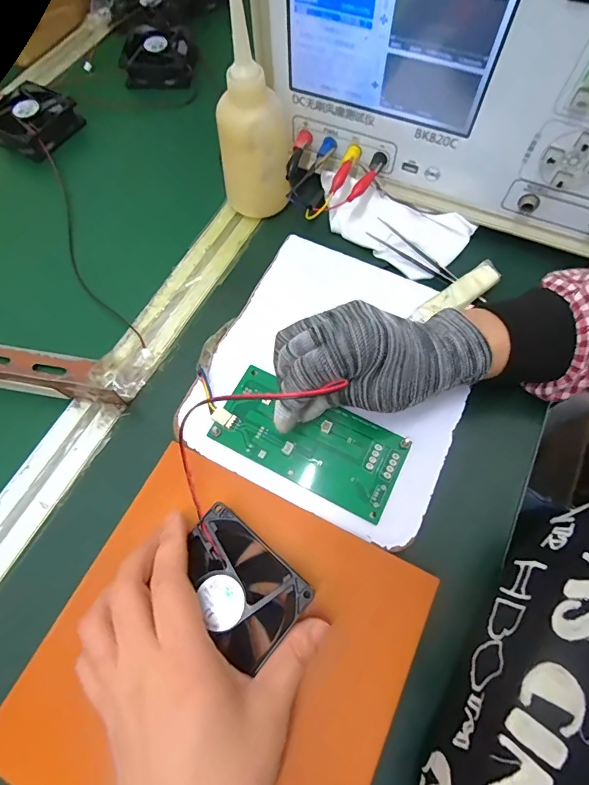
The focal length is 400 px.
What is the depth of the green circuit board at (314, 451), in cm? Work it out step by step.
Edge pixels: (223, 405), (393, 488)
Real span ≈ 13.7 cm
Apparent span = √((393 − 223)² + (488 − 405)²) = 189 px
Distance = focal length × real span ÷ apparent span = 400 × 13.7 ÷ 189 = 29.0 cm
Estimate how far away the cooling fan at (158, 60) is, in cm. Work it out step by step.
Edge pixels: (120, 56), (197, 55)
Real span ≈ 9.4 cm
Apparent span = √((197 − 120)² + (56 − 55)²) = 77 px
Distance = focal length × real span ÷ apparent span = 400 × 9.4 ÷ 77 = 48.8 cm
